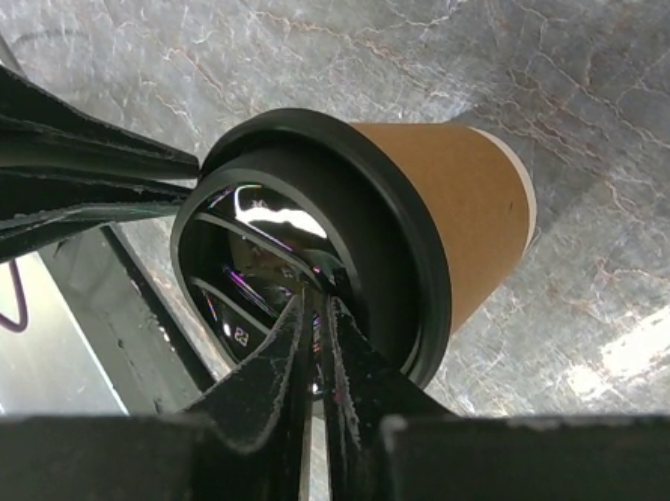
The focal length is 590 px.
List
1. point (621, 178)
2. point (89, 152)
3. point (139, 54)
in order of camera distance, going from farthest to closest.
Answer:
point (139, 54) > point (621, 178) > point (89, 152)

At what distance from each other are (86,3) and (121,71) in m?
0.055

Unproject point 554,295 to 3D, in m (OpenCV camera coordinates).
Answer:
(0.080, 0.016, 0.217)

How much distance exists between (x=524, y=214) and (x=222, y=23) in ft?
0.614

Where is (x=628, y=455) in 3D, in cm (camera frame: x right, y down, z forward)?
(1.6, 1.1, 3.3)

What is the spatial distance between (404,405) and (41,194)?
0.096m

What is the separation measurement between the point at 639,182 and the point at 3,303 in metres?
0.643

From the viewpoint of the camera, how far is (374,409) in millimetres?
82

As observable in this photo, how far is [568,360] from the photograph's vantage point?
220 millimetres

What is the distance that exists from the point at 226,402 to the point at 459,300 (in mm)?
82

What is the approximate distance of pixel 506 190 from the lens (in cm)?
18.7

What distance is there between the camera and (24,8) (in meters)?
0.438

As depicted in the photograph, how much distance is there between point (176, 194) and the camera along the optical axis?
167 millimetres

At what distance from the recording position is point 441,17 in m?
0.215

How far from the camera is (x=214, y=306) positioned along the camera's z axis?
6.92 inches

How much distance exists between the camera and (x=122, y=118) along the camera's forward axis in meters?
0.384

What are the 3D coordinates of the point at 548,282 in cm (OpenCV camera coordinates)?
(7.8, 1.1, 21.7)

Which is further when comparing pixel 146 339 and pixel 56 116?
pixel 146 339

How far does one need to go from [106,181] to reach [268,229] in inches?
1.68

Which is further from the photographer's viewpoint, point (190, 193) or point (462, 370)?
point (462, 370)

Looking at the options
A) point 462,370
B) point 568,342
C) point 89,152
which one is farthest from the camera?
point 462,370

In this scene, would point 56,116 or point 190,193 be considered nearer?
point 56,116

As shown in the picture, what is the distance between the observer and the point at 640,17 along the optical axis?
0.570 feet
